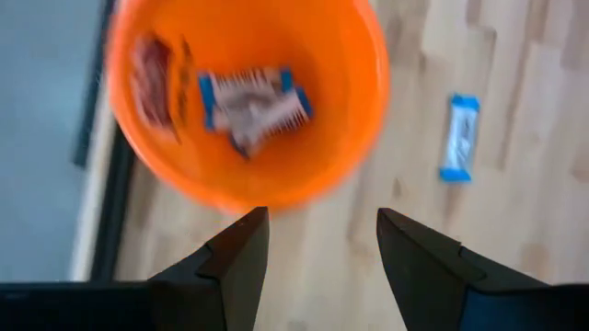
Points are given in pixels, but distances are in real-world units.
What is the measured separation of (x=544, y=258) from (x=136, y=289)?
0.467m

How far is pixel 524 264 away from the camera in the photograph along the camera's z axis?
0.357 m

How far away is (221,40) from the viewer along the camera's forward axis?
256mm

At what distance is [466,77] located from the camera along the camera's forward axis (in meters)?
0.336

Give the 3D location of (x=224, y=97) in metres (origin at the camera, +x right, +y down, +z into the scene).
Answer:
(-0.069, -0.067, 0.281)

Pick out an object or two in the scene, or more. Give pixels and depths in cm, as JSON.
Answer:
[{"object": "blue-and-white bar", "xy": [250, 104], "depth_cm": 28.4}]

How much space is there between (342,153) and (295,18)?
0.383 feet

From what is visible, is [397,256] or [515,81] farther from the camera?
[515,81]

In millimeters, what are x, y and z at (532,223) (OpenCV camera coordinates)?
(284, 67, 356)

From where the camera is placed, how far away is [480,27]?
33.5cm

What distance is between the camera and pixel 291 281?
324mm

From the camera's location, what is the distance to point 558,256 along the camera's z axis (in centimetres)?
36.3

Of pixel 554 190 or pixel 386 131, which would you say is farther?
pixel 554 190

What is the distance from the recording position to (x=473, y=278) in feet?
0.198

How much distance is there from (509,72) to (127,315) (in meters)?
0.426

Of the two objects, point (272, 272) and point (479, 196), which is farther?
point (479, 196)

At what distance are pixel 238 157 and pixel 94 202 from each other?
147 mm

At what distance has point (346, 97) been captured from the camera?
22.7 centimetres
